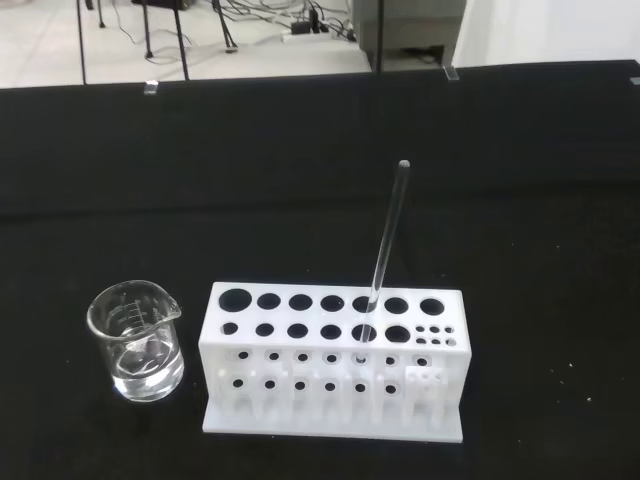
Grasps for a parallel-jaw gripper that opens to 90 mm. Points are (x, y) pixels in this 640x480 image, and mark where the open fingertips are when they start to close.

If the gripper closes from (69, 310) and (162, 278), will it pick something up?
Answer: No

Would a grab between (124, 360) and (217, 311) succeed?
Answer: No

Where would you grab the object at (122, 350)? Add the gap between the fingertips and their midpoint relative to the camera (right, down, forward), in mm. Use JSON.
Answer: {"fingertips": [[84, 344], [187, 309]], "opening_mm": 90, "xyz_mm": [-165, 76, 545]}

